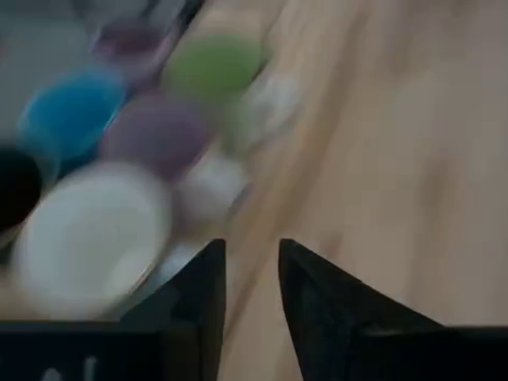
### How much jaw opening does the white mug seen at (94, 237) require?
10.0 centimeters

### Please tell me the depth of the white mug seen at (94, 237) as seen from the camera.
20.1 centimeters

